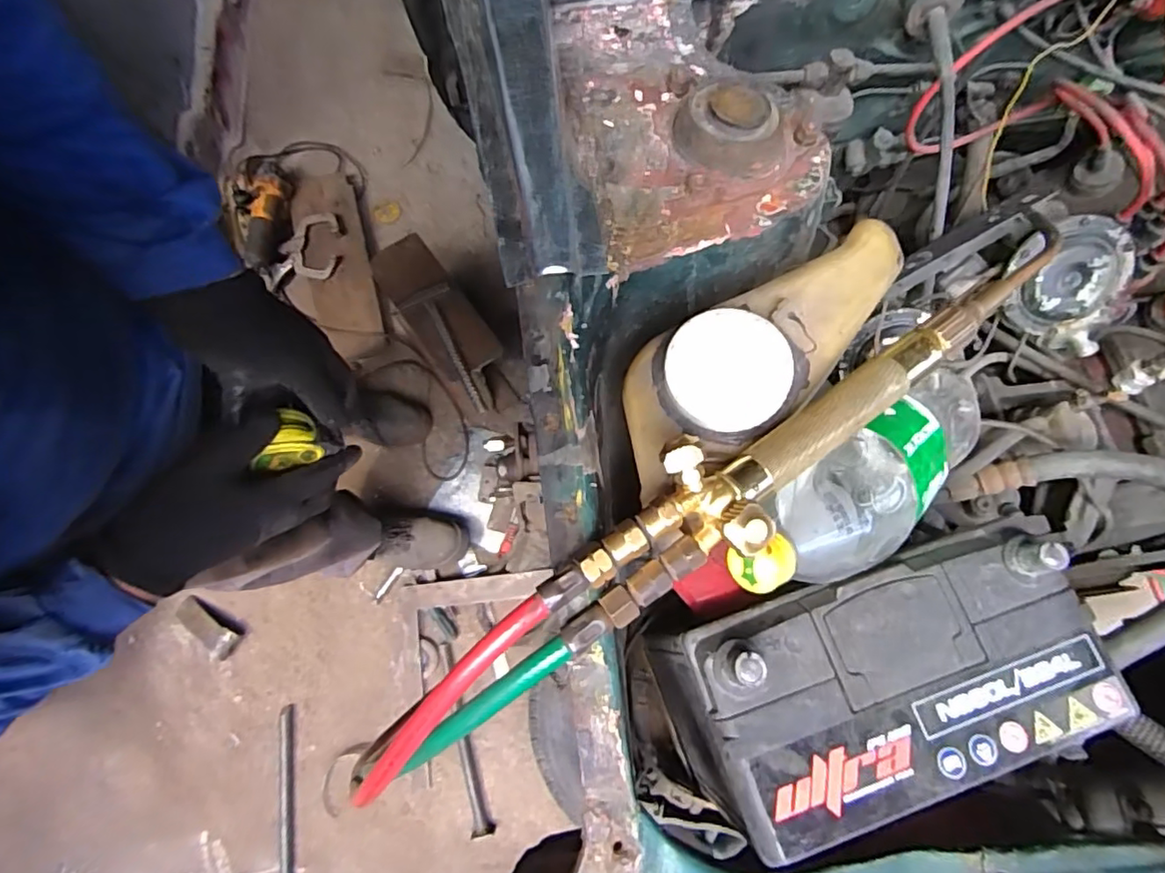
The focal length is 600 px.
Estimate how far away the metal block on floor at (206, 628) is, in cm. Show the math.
Endpoints: (178, 605), (236, 649)
Real span: about 15.7 cm
Span in the image = sqrt((236 - 178)^2 + (649 - 605)^2) = 73 px
Distance = focal length * real span / span in the image = 600 * 15.7 / 73 = 129.0 cm
